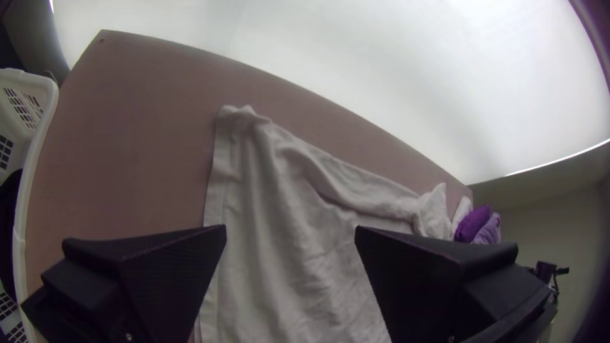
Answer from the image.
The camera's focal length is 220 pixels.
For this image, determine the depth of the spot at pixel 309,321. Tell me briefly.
0.27 m.

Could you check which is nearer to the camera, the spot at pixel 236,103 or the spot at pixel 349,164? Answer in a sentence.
It looks like the spot at pixel 236,103 is nearer.

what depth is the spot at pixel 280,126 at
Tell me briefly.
About 0.32 m.

